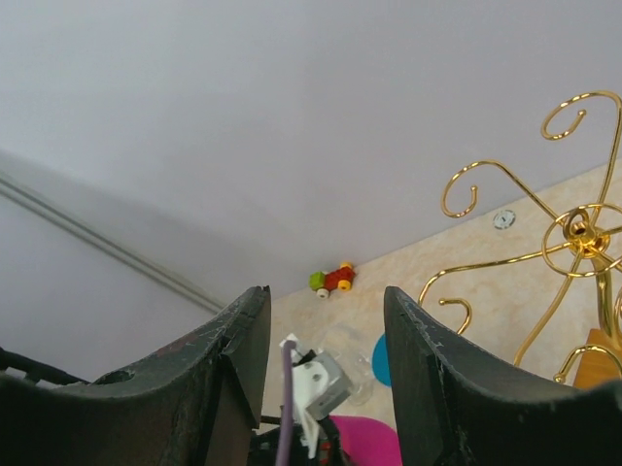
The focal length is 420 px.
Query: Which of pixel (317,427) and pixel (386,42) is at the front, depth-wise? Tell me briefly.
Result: Pixel (317,427), I think.
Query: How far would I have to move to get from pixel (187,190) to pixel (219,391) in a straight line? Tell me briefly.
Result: It's about 81.6 centimeters.
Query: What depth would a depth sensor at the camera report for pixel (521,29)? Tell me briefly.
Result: About 52.8 centimeters from the camera.
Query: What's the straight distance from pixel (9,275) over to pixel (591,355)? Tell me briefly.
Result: That's roughly 100.5 centimeters.
